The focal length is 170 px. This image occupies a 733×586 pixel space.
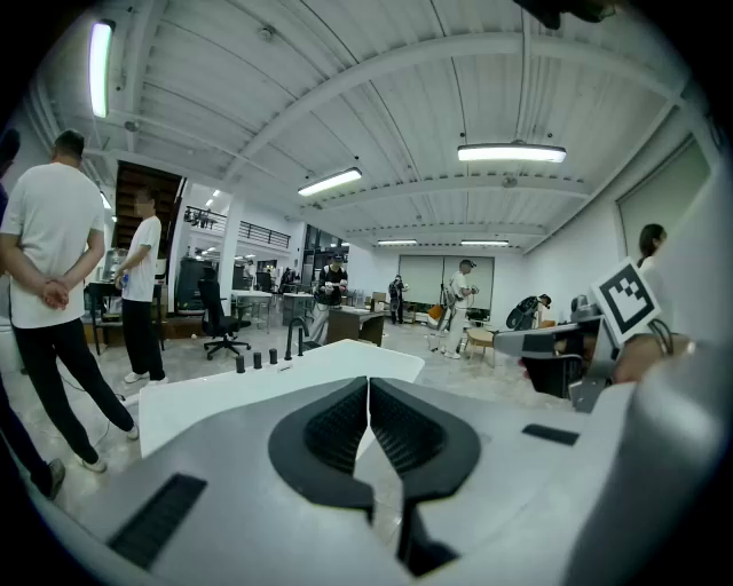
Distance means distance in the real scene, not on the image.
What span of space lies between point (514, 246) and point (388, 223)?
4.236m

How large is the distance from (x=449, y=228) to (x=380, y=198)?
2.196 meters

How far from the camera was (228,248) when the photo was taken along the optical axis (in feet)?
8.438

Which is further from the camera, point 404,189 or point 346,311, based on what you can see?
point 404,189

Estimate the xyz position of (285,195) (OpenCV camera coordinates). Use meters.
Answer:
(-1.709, -2.127, 3.256)

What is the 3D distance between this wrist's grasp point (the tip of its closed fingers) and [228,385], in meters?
0.911

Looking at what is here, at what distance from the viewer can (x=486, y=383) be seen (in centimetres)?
193.5

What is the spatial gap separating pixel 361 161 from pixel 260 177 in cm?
191.5

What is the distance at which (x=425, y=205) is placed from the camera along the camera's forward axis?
3.293 m

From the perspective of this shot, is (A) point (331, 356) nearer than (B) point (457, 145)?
Yes

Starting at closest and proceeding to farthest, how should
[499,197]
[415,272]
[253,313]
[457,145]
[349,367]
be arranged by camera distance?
[349,367] → [457,145] → [499,197] → [253,313] → [415,272]

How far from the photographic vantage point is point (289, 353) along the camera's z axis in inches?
39.88

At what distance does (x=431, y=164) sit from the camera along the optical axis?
203.9 cm

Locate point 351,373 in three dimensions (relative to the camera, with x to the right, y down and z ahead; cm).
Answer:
(-8.7, 50.0, 101.7)

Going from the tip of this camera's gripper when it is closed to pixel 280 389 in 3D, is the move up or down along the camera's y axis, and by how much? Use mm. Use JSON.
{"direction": "down", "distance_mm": 427}

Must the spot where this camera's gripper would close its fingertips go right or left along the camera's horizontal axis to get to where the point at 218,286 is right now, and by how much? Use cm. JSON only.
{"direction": "left", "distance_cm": 180.3}

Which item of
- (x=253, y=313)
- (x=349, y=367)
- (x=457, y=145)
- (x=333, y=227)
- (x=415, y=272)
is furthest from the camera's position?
(x=415, y=272)

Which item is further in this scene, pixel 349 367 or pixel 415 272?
pixel 415 272

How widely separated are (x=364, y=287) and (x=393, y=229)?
2315 millimetres

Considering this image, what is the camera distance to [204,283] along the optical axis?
166.8cm

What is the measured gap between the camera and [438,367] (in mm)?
2464

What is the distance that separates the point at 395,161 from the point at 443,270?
4.102 m

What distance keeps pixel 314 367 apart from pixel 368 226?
15.100ft

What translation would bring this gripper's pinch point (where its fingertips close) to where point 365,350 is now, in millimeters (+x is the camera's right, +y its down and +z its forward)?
(-1, 423, 1282)

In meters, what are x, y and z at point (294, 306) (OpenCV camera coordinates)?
(-1.612, 0.293, 3.815)

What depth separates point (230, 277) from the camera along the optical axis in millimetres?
2652

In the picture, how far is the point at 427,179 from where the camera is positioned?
2.405 meters
